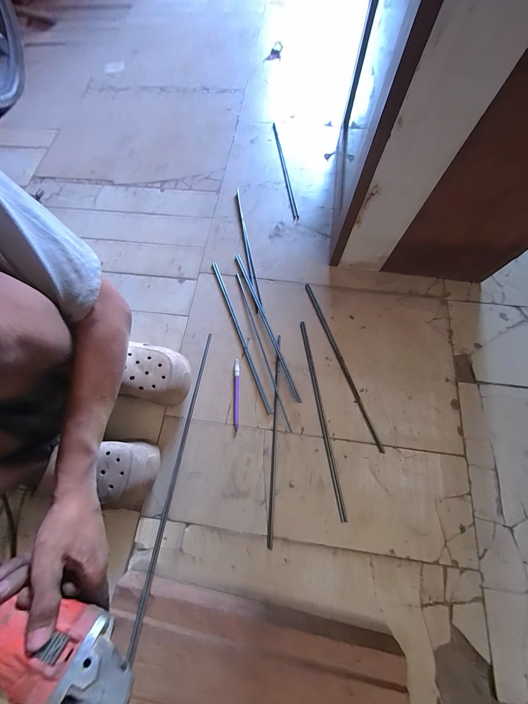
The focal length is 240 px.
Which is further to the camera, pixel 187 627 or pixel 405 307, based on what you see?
pixel 405 307

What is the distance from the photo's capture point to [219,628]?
36.4 centimetres

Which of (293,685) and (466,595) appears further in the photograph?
(466,595)

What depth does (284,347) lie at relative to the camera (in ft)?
1.777

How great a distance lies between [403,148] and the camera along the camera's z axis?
0.370 metres

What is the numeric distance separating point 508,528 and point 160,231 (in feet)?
3.293

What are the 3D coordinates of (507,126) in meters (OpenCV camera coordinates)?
(0.326, -0.302, 0.324)

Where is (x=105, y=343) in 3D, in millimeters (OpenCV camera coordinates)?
(-193, -10, 294)

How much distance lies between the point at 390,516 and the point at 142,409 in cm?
52.5

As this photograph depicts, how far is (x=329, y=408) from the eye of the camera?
0.505 metres

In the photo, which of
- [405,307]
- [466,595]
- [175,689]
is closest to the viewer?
[175,689]

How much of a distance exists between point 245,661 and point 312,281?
0.685 m

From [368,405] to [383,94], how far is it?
0.506m

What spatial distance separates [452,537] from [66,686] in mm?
546

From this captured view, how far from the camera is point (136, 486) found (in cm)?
40.6

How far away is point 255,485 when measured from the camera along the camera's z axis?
457 millimetres

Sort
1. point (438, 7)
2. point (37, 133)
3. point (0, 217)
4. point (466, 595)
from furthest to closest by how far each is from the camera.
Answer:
point (37, 133) → point (466, 595) → point (438, 7) → point (0, 217)

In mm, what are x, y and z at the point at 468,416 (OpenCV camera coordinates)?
(415, 131, 493)

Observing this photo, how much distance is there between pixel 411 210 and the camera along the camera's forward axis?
0.438 metres

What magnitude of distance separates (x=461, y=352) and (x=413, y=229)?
0.286 metres

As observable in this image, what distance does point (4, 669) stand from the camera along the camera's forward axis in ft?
0.661

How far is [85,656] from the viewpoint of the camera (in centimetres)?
21.4

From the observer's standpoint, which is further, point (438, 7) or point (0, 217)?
point (438, 7)
